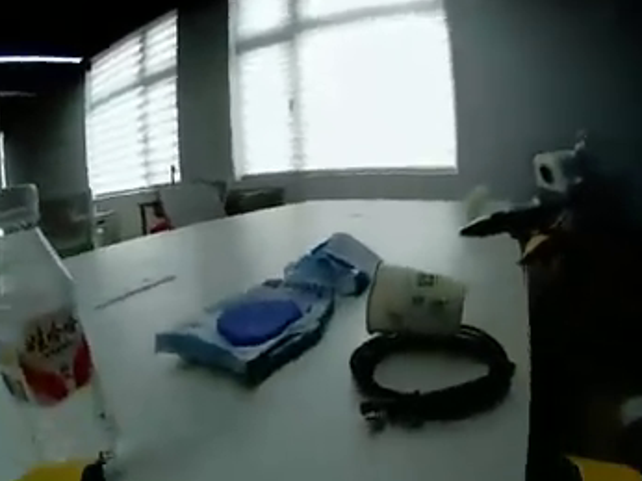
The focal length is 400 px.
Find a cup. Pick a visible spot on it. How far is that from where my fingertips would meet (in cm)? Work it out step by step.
Where the fingertips would meet: pixel (333, 436), depth ≈ 12.4 cm
Cup: pixel (410, 301), depth ≈ 33.5 cm
Ahead = object depth - fingertip depth = 33.5 - 12.4 = 21.1 cm
Right of the fingertips ≈ 6.2 cm
Down from the fingertips ≈ -3.5 cm
Straight-line distance = sqrt(ahead^2 + right^2 + down^2) = sqrt(21.1^2 + 6.2^2 + (-3.5)^2) = 22.3 cm
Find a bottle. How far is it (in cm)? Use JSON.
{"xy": [39, 340], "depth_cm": 15.1}
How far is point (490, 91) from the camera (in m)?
2.089
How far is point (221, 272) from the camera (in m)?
0.682
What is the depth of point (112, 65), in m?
3.409
